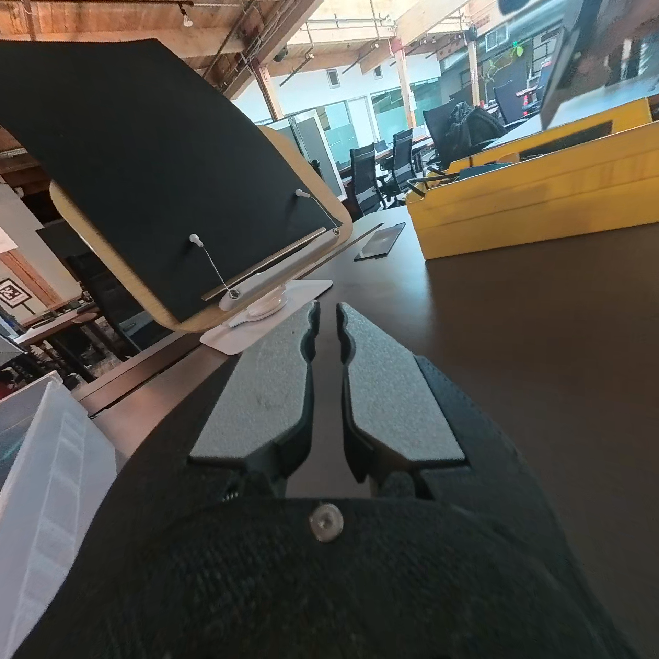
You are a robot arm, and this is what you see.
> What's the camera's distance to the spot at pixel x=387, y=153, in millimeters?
Its depth is about 3568 millimeters.
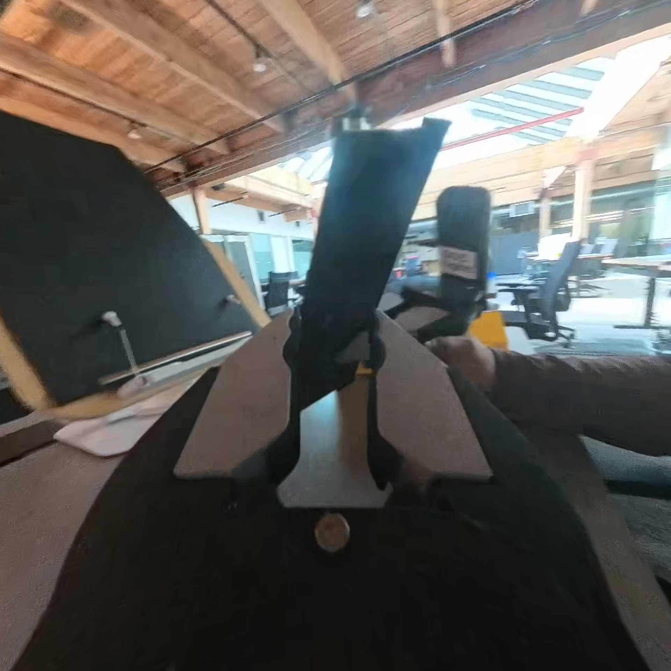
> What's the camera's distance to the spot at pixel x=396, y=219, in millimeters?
Its depth is about 112 millimeters.
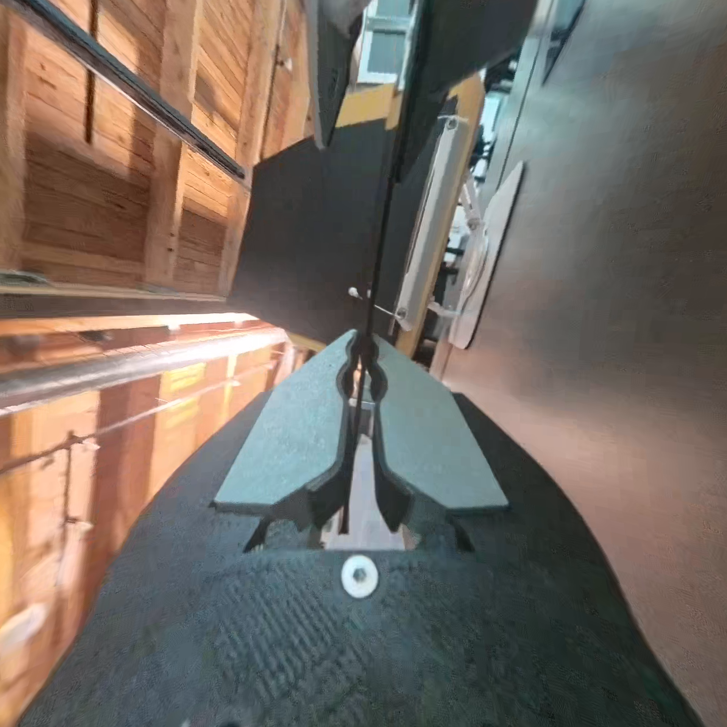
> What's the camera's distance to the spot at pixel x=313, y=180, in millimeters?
Its depth is about 450 millimeters.
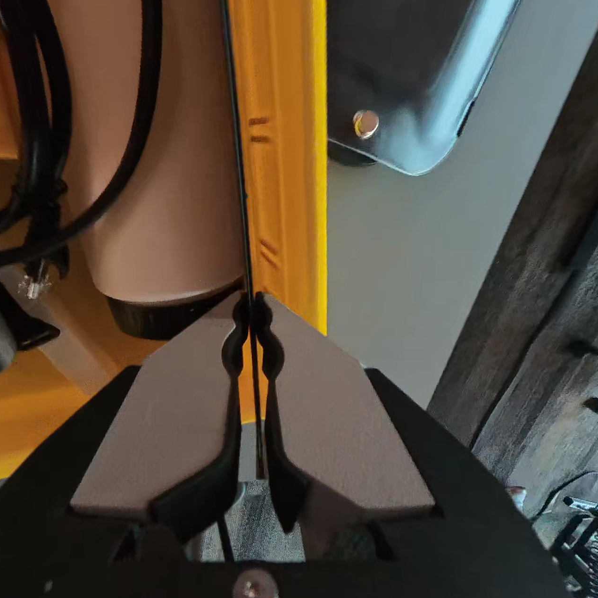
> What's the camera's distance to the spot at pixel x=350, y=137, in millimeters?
Its depth is about 205 millimeters.
